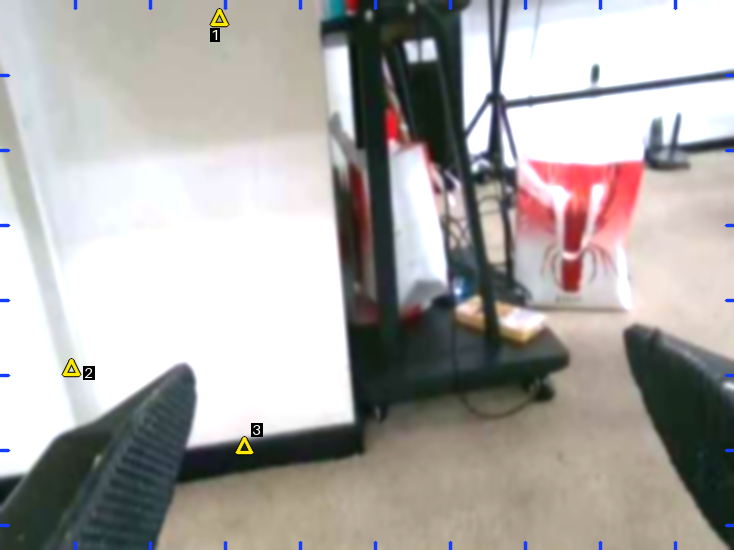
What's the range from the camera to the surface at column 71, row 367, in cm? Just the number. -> 83.8
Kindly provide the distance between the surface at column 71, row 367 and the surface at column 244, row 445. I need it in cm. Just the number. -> 29.8
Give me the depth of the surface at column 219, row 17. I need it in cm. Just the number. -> 76.1
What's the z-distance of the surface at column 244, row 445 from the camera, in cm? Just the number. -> 90.2
